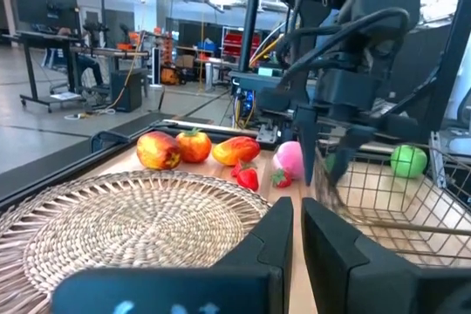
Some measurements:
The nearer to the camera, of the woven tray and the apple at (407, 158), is the woven tray.
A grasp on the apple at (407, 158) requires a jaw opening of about 63 mm.
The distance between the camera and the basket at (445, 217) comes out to 411 mm.
